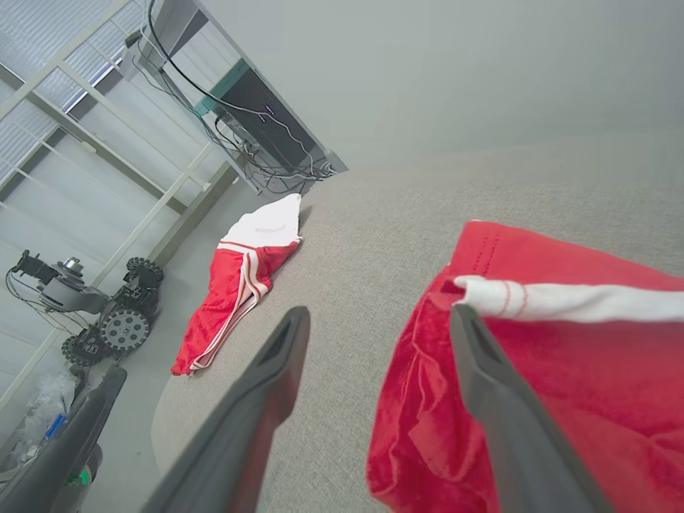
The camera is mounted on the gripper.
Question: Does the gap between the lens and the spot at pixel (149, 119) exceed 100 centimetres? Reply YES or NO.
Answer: YES

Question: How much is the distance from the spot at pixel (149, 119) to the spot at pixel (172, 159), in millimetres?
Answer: 255 millimetres

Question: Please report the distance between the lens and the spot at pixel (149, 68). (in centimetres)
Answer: 132.3 centimetres

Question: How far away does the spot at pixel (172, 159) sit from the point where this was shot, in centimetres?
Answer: 228.1 centimetres

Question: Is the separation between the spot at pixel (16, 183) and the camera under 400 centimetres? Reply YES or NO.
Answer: YES

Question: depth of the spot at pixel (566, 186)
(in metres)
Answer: 0.269 metres

